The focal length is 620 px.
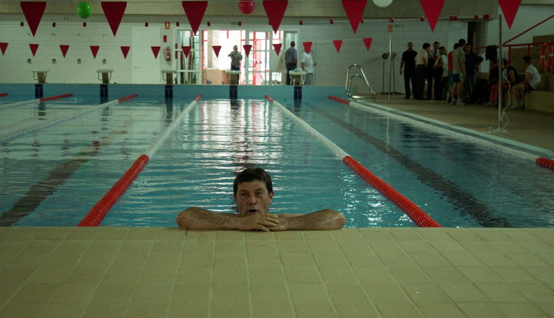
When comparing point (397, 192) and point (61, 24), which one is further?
point (61, 24)

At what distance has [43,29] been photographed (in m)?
18.8

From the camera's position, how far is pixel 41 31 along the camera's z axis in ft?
61.7

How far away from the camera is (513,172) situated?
5.58 m

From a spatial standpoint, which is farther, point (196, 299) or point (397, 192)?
point (397, 192)

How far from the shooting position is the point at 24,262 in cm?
235

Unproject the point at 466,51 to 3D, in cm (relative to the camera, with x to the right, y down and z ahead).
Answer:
(405, -229, 1331)

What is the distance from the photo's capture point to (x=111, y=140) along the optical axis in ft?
24.3

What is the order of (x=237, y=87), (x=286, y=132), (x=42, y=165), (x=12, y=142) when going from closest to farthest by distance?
(x=42, y=165) < (x=12, y=142) < (x=286, y=132) < (x=237, y=87)

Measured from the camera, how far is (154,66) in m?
19.5

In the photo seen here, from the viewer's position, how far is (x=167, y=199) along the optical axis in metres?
4.40

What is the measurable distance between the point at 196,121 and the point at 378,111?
3899 mm

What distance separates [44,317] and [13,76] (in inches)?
745

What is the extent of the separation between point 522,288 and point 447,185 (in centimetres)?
292

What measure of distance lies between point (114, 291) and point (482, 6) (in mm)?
17869

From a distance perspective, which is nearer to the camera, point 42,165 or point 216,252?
point 216,252

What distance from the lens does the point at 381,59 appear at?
744 inches

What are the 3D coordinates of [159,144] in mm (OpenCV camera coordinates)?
(-1316, -162, 7012)

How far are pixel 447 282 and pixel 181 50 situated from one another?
17832mm

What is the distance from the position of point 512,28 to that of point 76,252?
1750 cm

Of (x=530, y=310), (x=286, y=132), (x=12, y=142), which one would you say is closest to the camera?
(x=530, y=310)

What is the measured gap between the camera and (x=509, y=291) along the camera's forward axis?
2.13 m

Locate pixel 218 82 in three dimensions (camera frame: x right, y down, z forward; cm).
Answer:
(-218, -284, 2316)
